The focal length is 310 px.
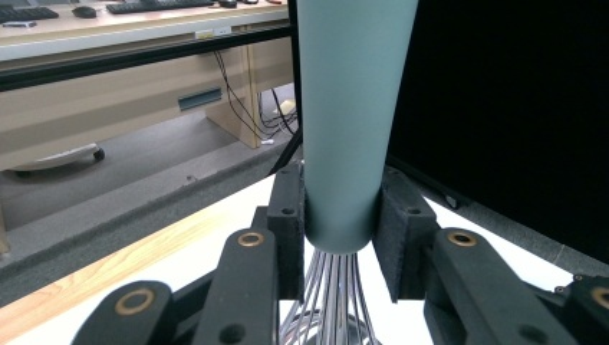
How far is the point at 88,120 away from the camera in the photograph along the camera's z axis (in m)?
1.175

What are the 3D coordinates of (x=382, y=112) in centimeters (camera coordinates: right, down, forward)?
(2.0, -1.5, 7.8)

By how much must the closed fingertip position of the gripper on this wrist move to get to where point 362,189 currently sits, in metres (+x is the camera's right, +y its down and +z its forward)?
(0.007, -0.003, -0.024)

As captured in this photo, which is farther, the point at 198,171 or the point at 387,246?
the point at 198,171

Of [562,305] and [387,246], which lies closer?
[562,305]

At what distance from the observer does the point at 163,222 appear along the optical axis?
1.345 meters

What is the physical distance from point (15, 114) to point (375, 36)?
4.514ft

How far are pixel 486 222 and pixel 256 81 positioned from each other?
1265 millimetres

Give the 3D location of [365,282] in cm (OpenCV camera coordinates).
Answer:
(7.7, 13.9, 39.5)

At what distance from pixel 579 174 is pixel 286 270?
3.303ft

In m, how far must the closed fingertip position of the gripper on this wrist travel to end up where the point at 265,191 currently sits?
0.448

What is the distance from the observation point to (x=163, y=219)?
1.360 metres

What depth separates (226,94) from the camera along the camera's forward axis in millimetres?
1518

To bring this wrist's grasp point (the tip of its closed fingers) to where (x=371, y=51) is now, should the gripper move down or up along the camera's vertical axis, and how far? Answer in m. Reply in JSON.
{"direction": "up", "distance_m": 0.034}

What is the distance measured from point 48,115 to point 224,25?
2.414ft

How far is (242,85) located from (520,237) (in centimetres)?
143.9

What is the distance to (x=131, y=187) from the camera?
60.07 inches

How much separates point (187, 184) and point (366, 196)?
157.4cm

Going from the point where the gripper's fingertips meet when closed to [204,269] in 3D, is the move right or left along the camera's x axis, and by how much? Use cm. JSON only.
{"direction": "left", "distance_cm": 14.3}

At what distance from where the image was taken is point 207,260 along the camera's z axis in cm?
42.6

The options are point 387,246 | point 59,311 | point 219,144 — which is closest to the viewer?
point 387,246

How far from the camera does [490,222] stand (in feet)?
4.556

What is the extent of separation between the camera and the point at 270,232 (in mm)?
76

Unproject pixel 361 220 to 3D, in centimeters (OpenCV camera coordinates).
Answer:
(1.7, 1.4, 9.5)

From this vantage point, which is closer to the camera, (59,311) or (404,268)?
(404,268)

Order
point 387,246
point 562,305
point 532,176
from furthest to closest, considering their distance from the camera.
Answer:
point 532,176 → point 387,246 → point 562,305

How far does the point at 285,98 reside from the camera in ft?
6.799
